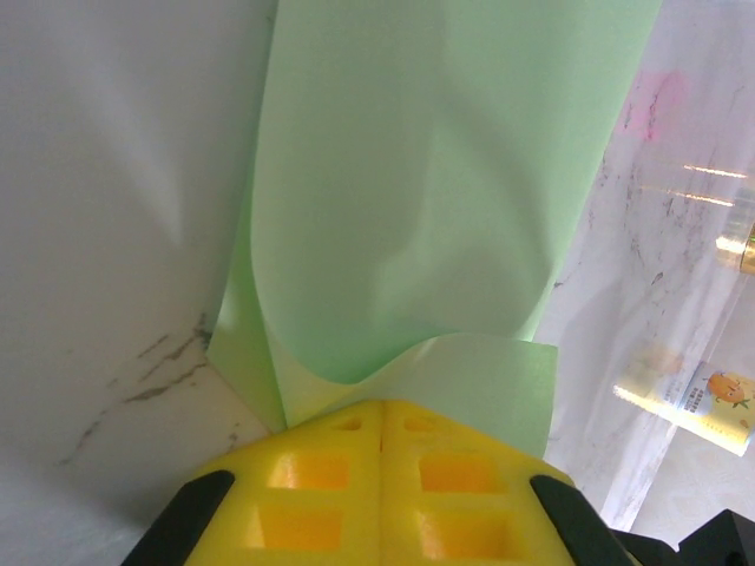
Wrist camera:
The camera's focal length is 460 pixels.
Prompt: Compute the left/right, up/down and forward/back components of the move to the green paper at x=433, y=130, in the hand frame.
Response: 8 mm to the right, 57 mm up, 9 mm forward

